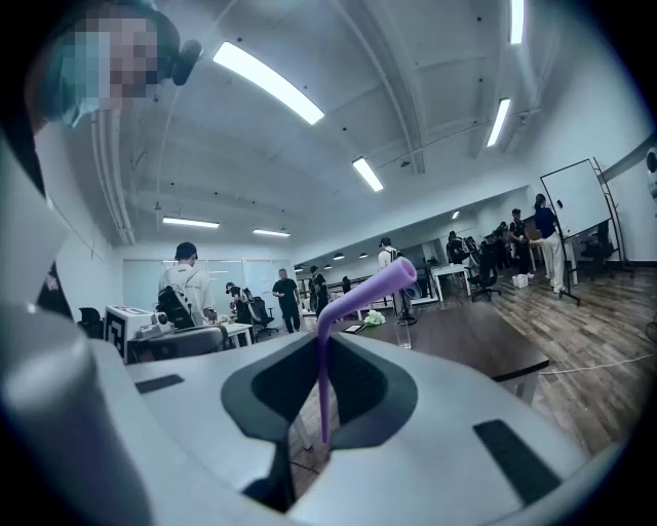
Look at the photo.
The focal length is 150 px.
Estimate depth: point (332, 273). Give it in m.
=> 6.34
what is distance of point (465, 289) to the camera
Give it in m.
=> 3.43
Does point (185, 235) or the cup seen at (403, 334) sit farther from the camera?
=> point (185, 235)
